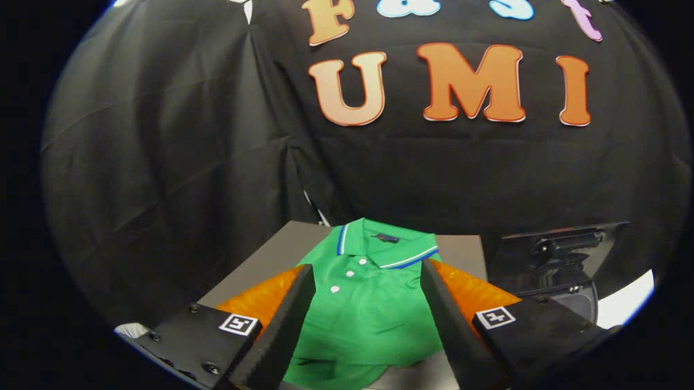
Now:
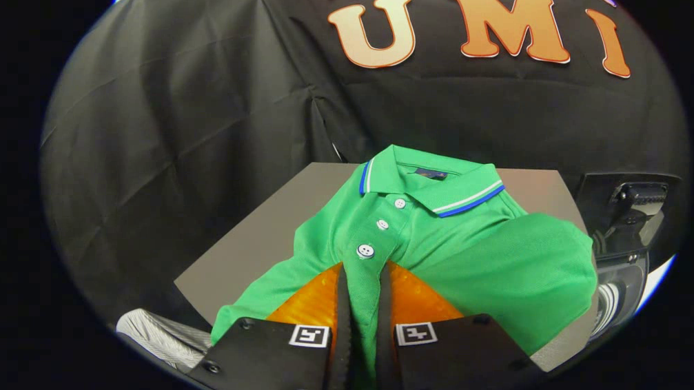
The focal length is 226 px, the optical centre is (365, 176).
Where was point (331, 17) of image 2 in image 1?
[311, 70]
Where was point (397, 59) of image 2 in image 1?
[366, 119]
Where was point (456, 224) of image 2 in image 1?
[397, 276]
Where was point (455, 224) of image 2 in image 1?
[396, 276]
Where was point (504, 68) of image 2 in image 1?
[461, 129]
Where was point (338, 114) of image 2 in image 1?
[309, 163]
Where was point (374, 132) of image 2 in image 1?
[342, 182]
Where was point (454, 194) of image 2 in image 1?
[400, 256]
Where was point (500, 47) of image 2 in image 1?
[459, 111]
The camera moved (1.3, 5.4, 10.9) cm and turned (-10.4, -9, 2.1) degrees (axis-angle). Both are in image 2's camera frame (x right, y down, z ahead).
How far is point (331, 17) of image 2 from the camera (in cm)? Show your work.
In image 1: (311, 70)
Lens distortion: too large to triangulate
Estimated depth ~ 66.5 cm
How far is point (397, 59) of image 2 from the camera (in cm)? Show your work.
In image 1: (366, 119)
Lens distortion: too large to triangulate
Estimated depth ~ 69.1 cm
